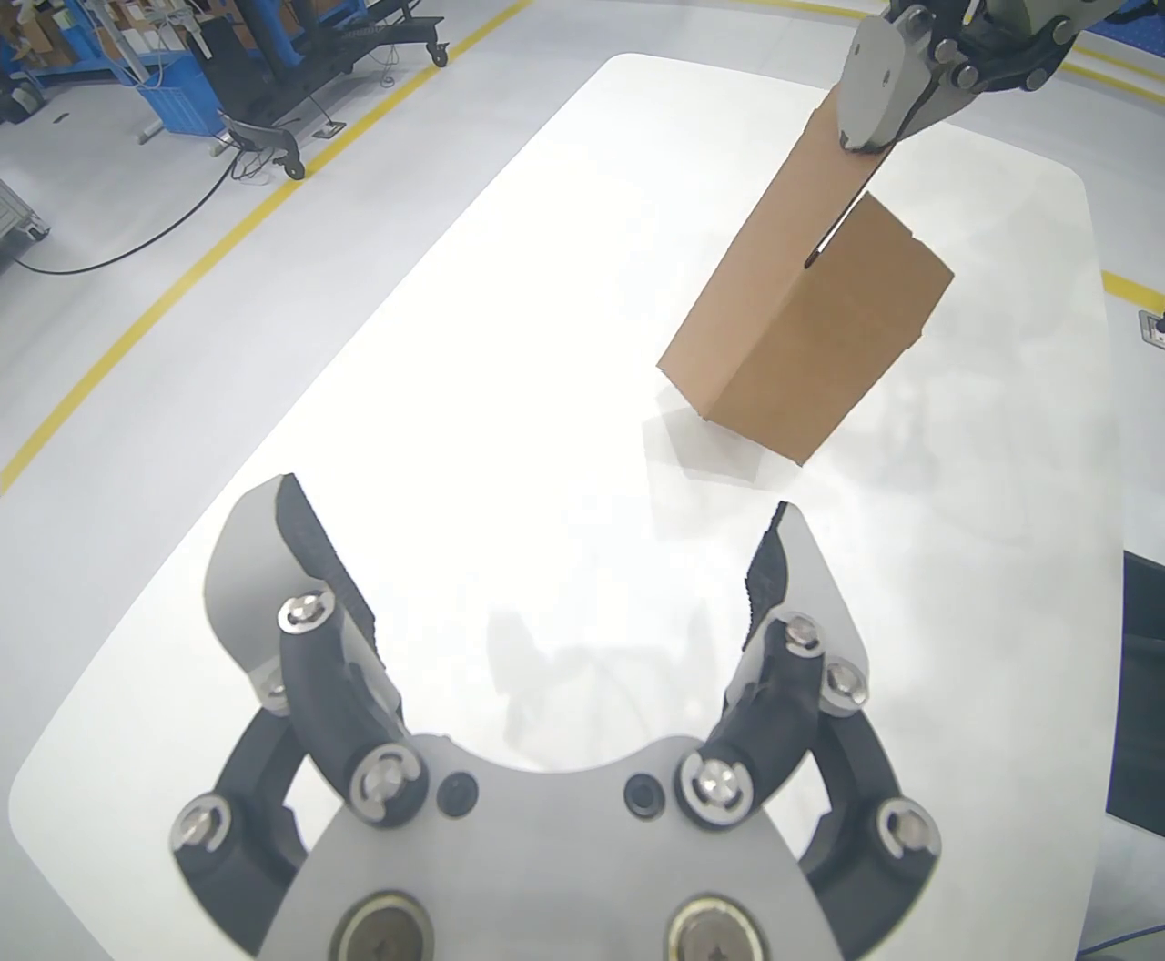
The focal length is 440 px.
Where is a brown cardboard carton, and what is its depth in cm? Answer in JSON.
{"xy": [795, 325], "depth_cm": 20.1}
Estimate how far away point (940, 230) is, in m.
0.388
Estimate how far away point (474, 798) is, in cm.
5.6
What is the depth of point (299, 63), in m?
1.831
